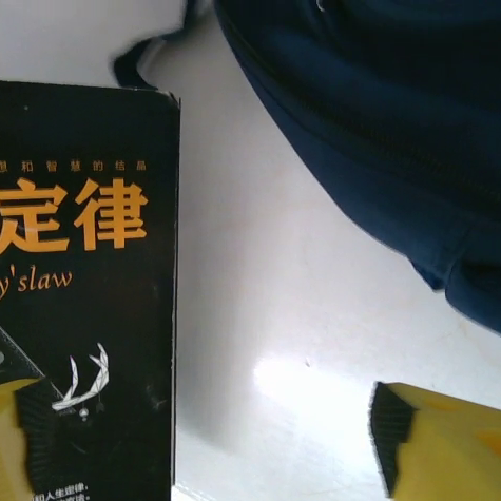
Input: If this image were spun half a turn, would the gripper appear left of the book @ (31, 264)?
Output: Yes
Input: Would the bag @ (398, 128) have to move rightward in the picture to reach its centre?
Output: No
